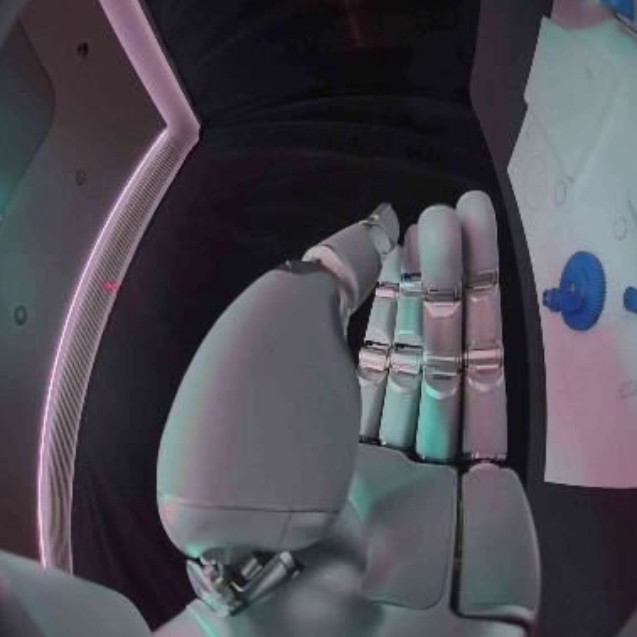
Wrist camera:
the spot at pixel (433, 101) vs the spot at pixel (524, 285), which is further away
The spot at pixel (433, 101)
What's the depth to the spot at pixel (452, 125)?
Approx. 758mm
Need to know the nearer one: the spot at pixel (147, 228) or the spot at pixel (172, 302).
The spot at pixel (172, 302)
Which sits in front relative to the camera, the spot at pixel (133, 339) or the spot at pixel (310, 110)?
The spot at pixel (133, 339)
